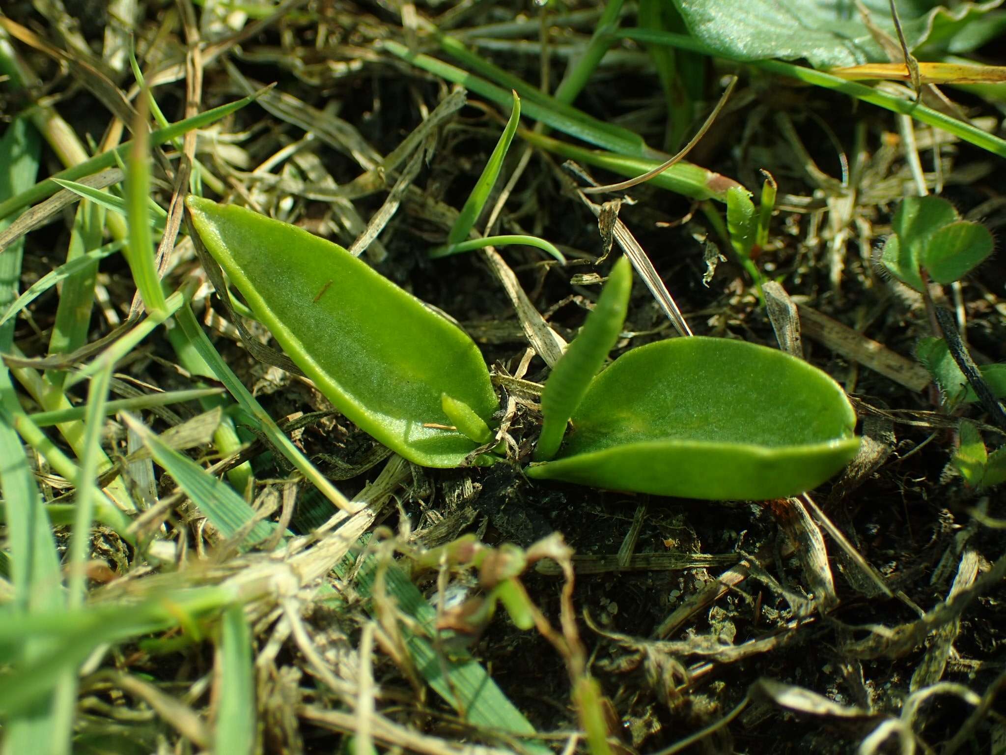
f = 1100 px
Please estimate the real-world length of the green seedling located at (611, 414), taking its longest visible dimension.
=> about 55 mm
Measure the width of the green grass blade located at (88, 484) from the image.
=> about 2 mm
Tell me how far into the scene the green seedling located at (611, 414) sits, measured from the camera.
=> about 91 mm
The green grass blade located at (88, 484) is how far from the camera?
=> about 74 mm
